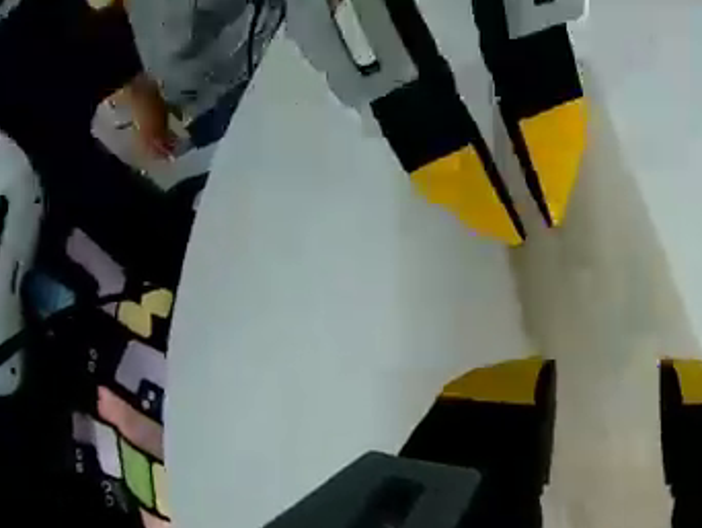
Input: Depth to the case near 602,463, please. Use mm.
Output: 138
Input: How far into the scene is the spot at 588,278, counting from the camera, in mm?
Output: 185
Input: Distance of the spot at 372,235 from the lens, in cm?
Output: 21.7
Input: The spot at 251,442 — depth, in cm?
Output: 16.7
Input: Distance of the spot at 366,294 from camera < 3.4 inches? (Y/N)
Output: N.
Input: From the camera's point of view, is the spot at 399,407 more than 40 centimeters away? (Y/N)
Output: N.
